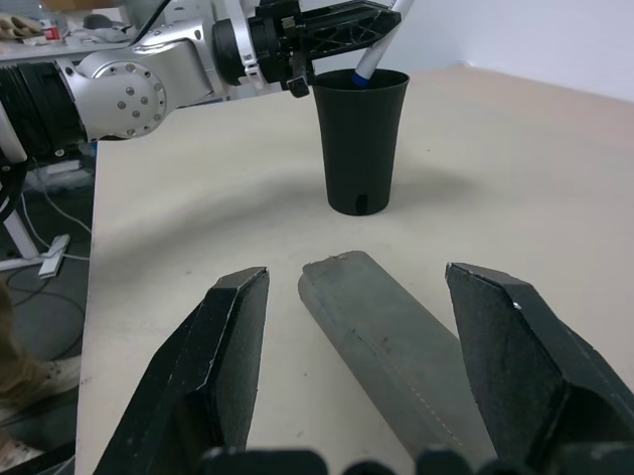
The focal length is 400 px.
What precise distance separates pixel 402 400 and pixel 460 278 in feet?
0.27

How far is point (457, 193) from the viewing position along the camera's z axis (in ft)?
1.13

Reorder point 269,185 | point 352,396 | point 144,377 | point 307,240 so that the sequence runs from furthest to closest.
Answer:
point 269,185
point 307,240
point 352,396
point 144,377

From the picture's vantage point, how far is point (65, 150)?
0.830 feet

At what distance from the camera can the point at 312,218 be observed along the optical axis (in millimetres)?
315

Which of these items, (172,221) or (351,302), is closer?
(351,302)

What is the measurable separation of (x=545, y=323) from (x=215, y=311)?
0.06 meters

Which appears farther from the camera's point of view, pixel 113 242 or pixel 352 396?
pixel 113 242

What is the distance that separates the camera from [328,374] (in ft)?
0.64

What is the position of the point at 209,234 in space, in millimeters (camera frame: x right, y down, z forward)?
(-81, -2, 299)

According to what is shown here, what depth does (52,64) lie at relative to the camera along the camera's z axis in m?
0.23

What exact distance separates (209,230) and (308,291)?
0.12 metres

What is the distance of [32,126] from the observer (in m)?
0.23

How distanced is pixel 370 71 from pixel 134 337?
0.23 metres

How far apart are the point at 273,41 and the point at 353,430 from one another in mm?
227

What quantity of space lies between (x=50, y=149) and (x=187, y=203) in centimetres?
11.5

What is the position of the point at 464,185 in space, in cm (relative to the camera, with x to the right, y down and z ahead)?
(13.2, -4.6, 35.4)

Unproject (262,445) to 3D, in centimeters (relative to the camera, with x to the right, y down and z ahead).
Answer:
(-2.4, 9.0, 16.9)

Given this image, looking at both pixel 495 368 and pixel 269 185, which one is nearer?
pixel 495 368

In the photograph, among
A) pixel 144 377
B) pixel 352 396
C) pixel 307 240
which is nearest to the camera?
pixel 144 377

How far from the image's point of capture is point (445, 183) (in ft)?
1.18

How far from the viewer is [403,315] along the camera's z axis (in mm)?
195

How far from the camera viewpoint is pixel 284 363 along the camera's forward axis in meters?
0.20
